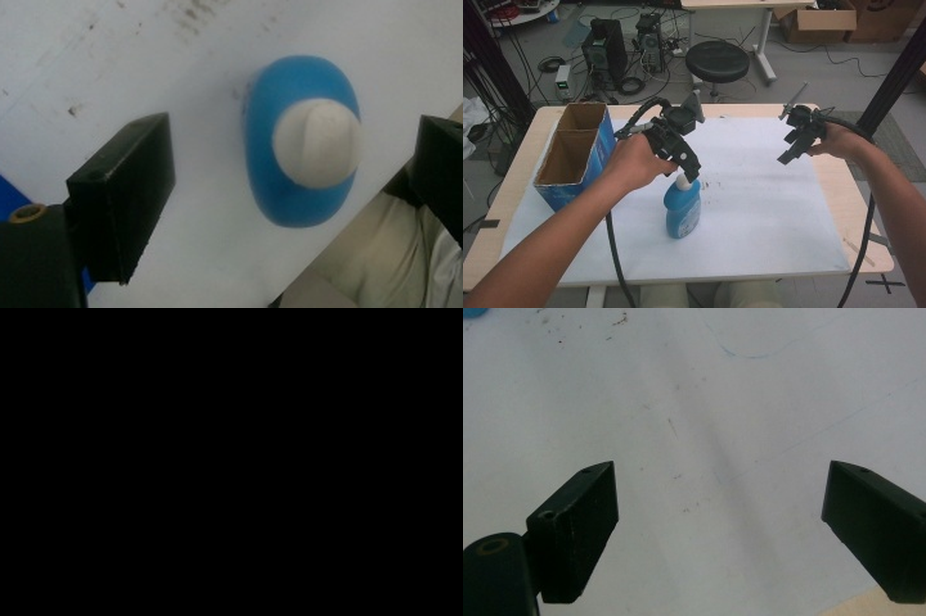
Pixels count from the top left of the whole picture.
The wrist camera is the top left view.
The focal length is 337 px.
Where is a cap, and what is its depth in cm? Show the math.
Position in the image: (316, 141)
Edges: (274, 143), (359, 143)
Apparent size = 359 - 274 = 85 px
Real size ~ 2.9 cm
Distance = focal length * real size / apparent size = 337 * 2.9 / 85 = 11.5 cm
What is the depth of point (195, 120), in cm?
30.1
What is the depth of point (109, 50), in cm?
29.1
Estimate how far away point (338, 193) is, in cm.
14.1
